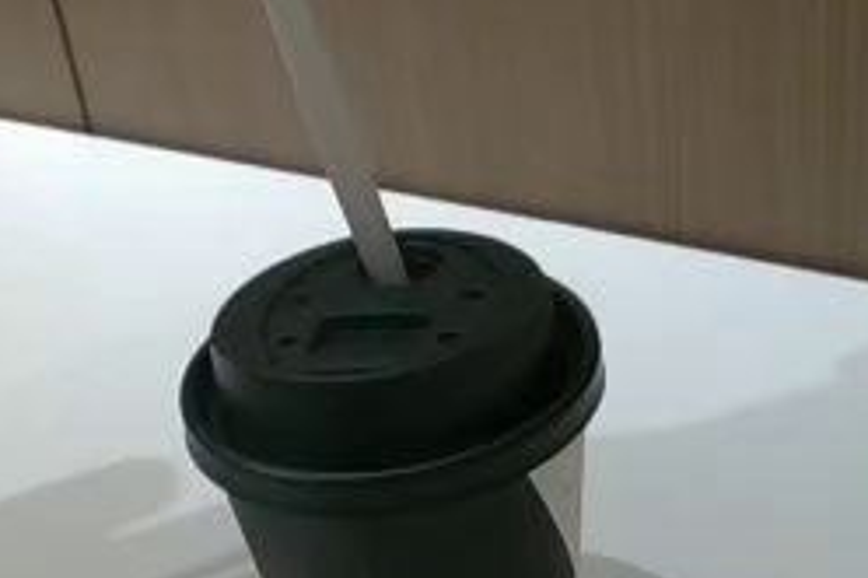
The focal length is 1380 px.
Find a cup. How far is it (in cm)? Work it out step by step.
Pixel: (383, 429)
Edge pixels: (232, 502), (579, 502)
Apparent size = 579 - 232 = 347 px
Real size: about 7.1 cm
Distance from the camera = focal length * real size / apparent size = 1380 * 7.1 / 347 = 28.2 cm
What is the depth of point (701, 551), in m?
0.361
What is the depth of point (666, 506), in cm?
38.0
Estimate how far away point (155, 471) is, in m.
0.438
